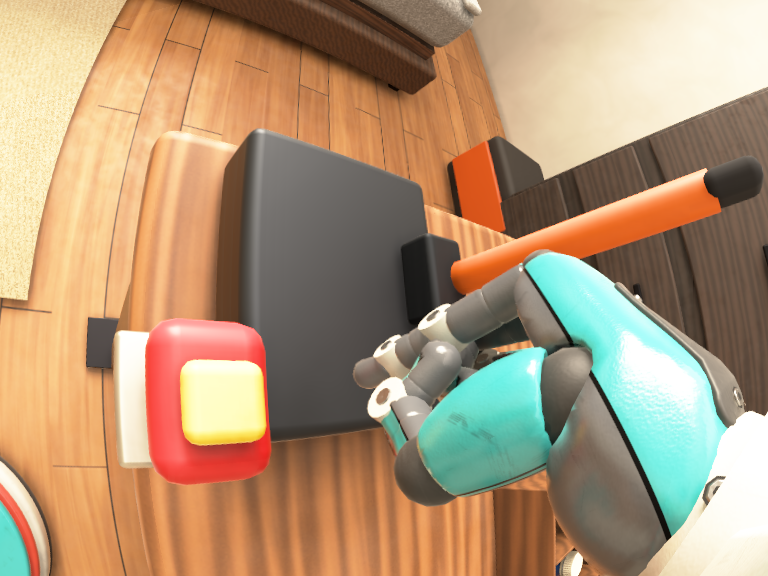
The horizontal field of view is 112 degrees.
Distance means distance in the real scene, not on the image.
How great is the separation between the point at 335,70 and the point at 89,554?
177.9 cm

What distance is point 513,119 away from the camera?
2.339 m

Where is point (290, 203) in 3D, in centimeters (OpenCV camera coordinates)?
(-4.7, -4.2, 19.0)

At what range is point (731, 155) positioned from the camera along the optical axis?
0.812 m

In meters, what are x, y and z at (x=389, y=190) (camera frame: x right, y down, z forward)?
(0.003, -0.061, 0.242)

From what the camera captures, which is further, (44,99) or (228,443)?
(44,99)

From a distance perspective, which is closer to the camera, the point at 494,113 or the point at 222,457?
the point at 222,457

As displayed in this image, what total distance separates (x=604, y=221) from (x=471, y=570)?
29.8 centimetres

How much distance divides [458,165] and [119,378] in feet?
5.617

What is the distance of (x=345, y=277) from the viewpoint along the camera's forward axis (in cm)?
20.2

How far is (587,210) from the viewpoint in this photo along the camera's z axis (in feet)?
3.950

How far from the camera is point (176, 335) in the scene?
0.284 feet

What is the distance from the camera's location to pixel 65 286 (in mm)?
677

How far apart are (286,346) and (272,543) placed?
0.119 metres

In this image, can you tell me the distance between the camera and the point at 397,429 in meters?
0.080

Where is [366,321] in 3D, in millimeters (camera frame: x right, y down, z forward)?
(-9, 17, 204)

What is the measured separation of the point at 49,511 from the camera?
0.519m

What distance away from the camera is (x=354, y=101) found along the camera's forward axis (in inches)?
57.70

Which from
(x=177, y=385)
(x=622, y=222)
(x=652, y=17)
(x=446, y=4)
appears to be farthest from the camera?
(x=652, y=17)

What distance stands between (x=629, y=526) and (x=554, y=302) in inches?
1.62

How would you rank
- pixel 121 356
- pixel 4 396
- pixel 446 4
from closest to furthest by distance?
pixel 121 356 < pixel 4 396 < pixel 446 4

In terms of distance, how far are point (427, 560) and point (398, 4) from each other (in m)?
1.580

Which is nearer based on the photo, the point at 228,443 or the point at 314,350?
the point at 228,443
